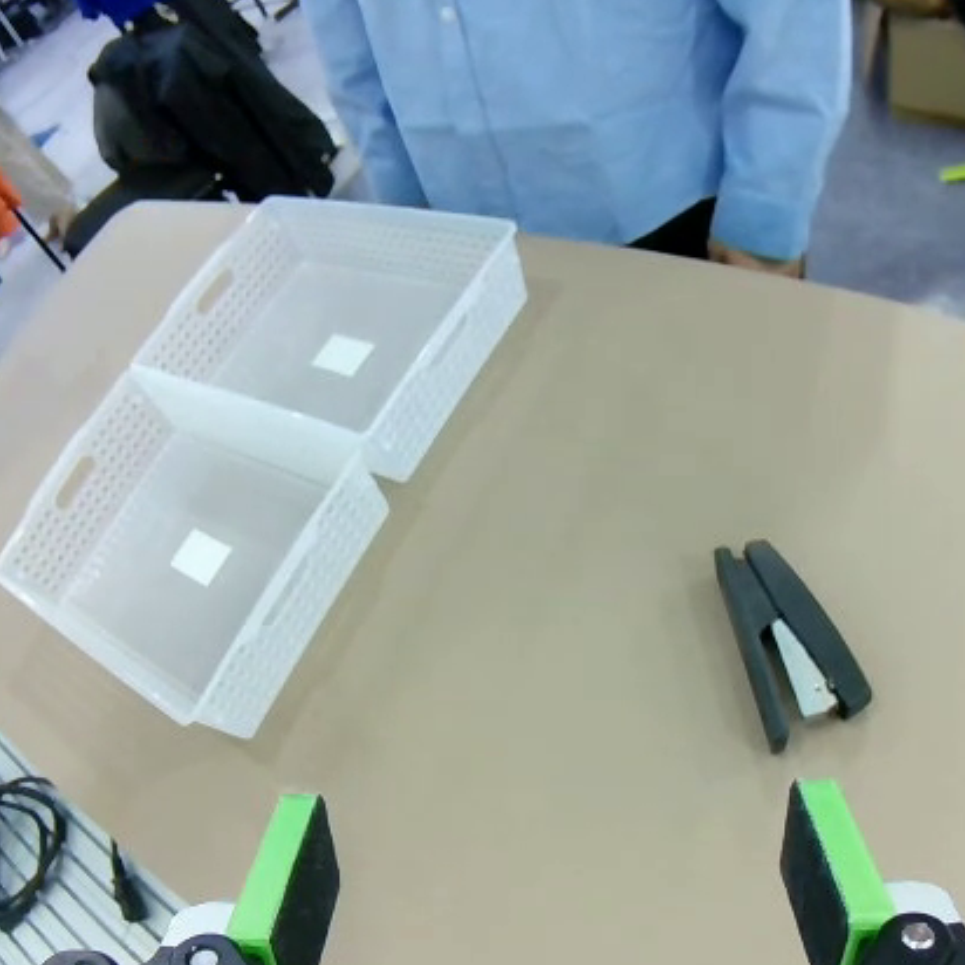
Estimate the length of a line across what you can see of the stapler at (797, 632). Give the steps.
Actual span ≈ 5.3 cm
Endpoints: (741, 652), (830, 622)
Span in the image = √((830 - 741)² + (652 - 622)²) = 94 px
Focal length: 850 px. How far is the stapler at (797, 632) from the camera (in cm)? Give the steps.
Distance = focal length · actual span / span in the image = 850 · 5.3 / 94 = 47.9 cm
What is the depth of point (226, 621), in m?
0.598
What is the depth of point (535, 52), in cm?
58.2
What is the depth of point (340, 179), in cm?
248.8
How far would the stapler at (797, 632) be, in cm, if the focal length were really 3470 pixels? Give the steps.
Distance = focal length · actual span / span in the image = 3470 · 5.3 / 94 = 195.6 cm
